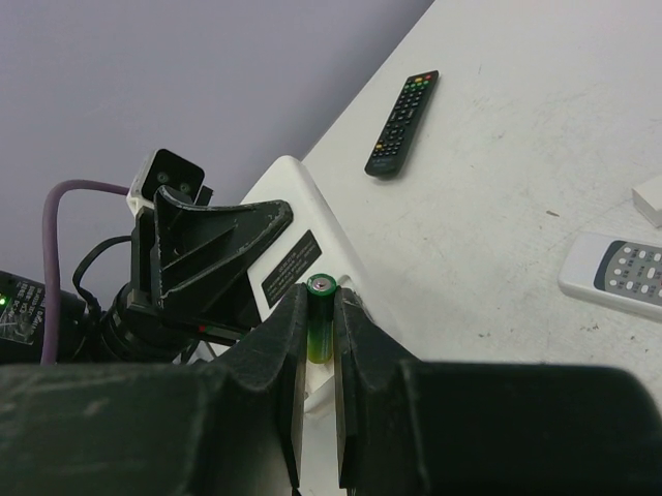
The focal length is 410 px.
**Question:** Depth difference? pixel x=362, y=200 vs. pixel x=328, y=248.
**Answer:** about 344 mm

**Question:** Would you say pixel x=618, y=34 lies more than 880 mm from where the camera is?
**Answer:** nope

**Question:** Give the 3D distance separating pixel x=282, y=290 and pixel x=328, y=248.
**Answer:** about 32 mm

**Question:** What's the depth to pixel x=519, y=391?
**Answer:** about 32 mm

